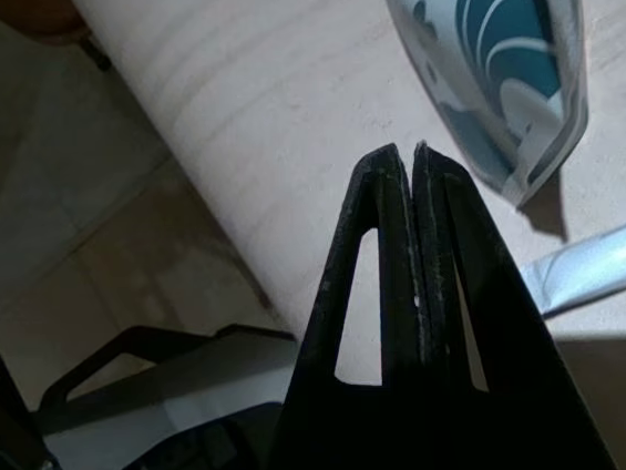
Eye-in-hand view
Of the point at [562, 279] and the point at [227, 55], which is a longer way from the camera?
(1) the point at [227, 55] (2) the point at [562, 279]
1
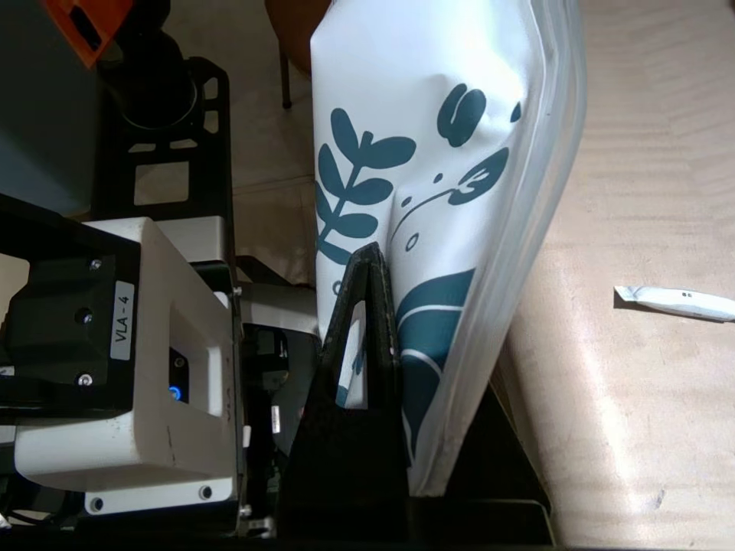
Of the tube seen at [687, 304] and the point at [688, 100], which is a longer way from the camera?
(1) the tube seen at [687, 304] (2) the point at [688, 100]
2
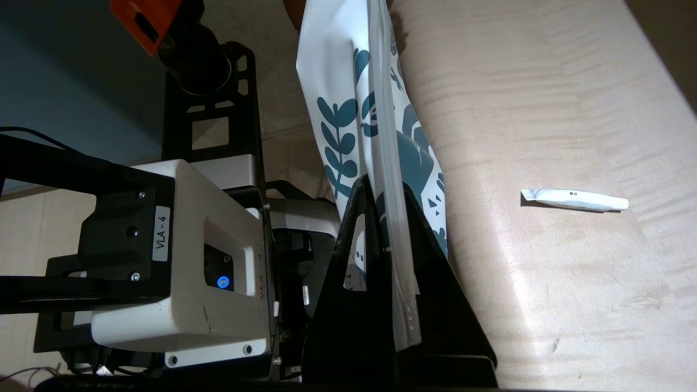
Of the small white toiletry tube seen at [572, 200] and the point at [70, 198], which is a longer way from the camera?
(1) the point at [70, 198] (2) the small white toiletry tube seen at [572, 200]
1
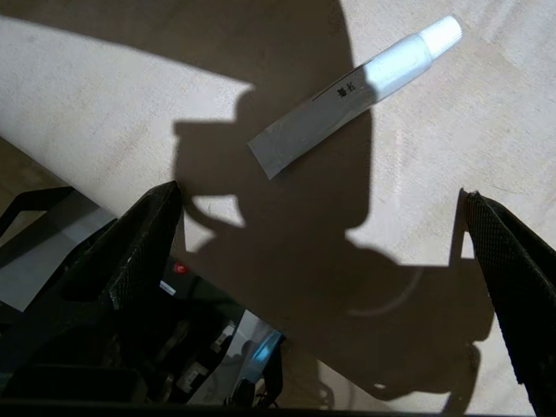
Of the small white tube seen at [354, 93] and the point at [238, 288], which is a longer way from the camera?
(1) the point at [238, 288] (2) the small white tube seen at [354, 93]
1
